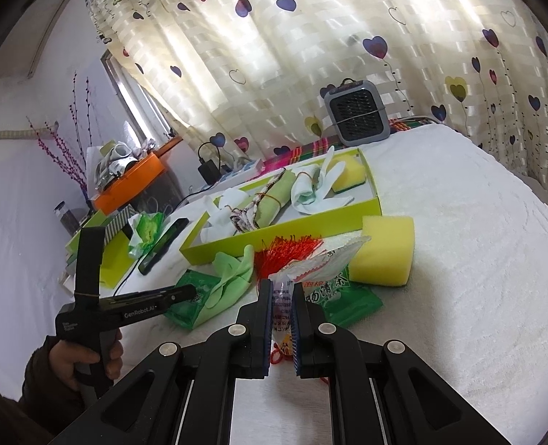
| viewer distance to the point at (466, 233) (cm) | 14.9 |
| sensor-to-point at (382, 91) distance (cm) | 46.8 |
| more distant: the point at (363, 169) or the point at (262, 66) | point at (262, 66) |
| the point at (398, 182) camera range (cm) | 25.9 |
